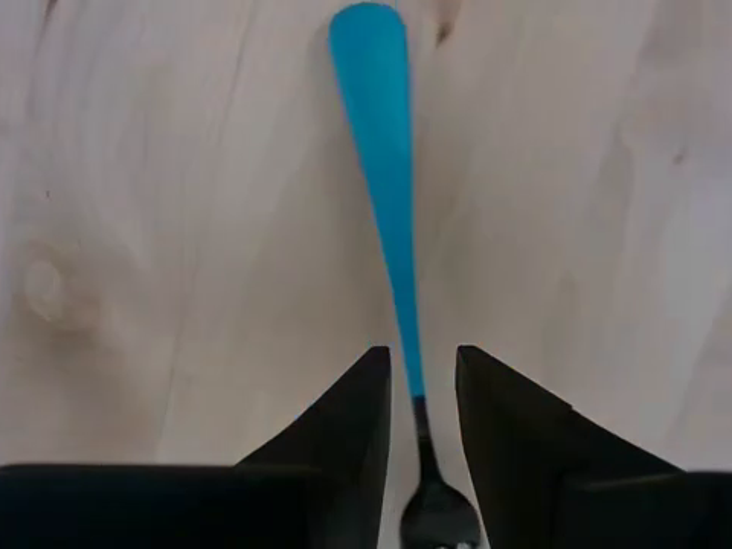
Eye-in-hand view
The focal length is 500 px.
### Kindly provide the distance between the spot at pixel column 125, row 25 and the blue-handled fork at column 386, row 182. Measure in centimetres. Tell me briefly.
I'd say 7.1 cm.

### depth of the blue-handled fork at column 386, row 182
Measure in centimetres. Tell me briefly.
Close to 12.0 cm.

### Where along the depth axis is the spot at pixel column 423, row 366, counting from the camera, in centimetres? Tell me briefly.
It's about 13.9 cm away.

